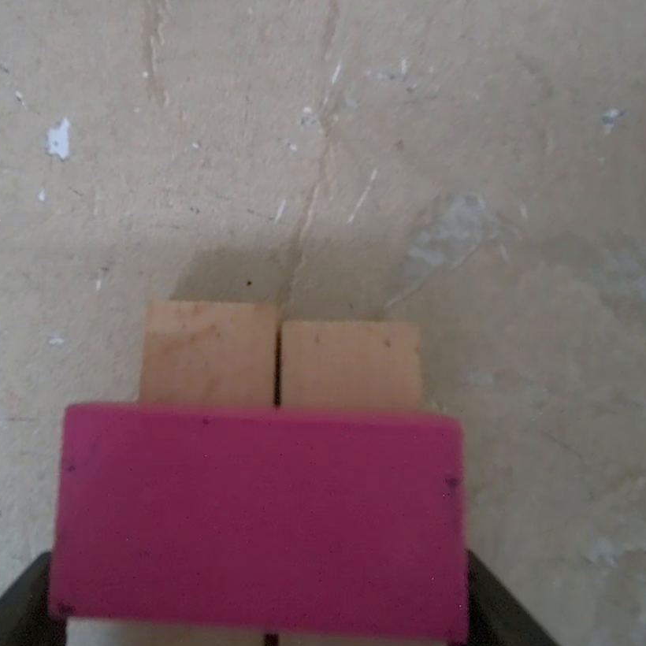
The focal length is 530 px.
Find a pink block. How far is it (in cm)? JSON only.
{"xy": [234, 517], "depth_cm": 7.6}
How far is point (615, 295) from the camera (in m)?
0.108
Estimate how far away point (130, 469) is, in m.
0.078
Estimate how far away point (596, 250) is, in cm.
10.9
